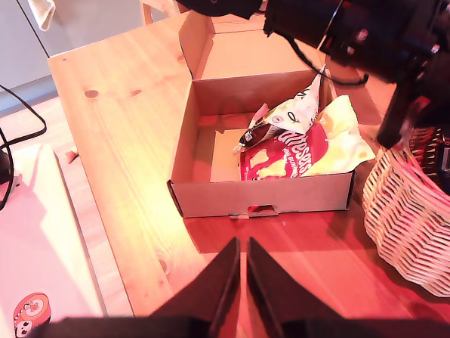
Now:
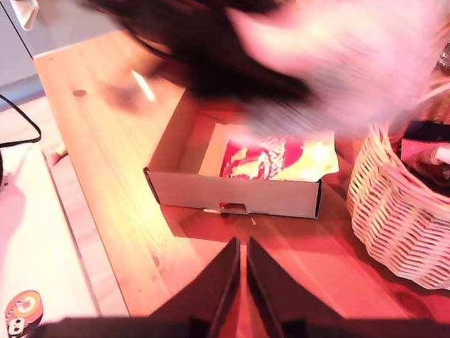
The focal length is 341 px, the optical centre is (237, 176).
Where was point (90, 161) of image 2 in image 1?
[101, 162]
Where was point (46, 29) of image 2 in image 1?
[62, 29]
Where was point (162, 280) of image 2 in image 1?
[169, 285]
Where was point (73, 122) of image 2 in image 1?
[85, 123]
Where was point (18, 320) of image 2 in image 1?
[26, 323]
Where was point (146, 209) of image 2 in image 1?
[155, 212]
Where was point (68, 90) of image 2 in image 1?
[80, 90]
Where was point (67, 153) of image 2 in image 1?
[78, 154]
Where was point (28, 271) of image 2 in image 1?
[36, 273]
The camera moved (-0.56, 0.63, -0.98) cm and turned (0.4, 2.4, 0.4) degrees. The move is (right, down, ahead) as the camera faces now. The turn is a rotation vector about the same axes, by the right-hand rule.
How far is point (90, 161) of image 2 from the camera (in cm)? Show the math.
In image 1: (101, 162)
Lens distortion: small
Without the rotation = (101, 162) rotated by (-0.4, -2.4, -0.4) degrees = (84, 165)
Parallax in x = 84 - 90 = -6 px, too small to triangulate
Depth by eye ≈ 50.4 cm
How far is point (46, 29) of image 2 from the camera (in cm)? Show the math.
In image 1: (62, 29)
Lens distortion: small
Without the rotation = (62, 29) rotated by (-0.4, -2.4, -0.4) degrees = (43, 30)
Parallax in x = 43 - 46 = -3 px, too small to triangulate
Depth by eye ≈ 179.7 cm
